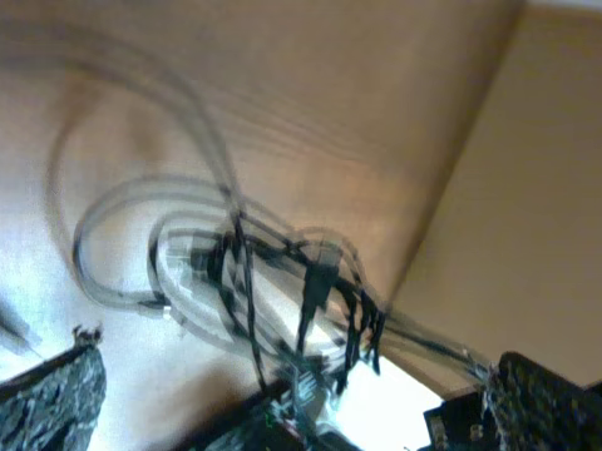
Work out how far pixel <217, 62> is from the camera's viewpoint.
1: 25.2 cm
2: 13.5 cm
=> 1: 25.2 cm
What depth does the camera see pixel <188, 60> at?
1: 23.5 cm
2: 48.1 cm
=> 1: 23.5 cm
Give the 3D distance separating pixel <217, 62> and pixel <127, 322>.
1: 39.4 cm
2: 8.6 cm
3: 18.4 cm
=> 3: 18.4 cm
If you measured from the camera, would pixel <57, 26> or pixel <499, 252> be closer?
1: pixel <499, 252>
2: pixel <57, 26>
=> 2: pixel <57, 26>
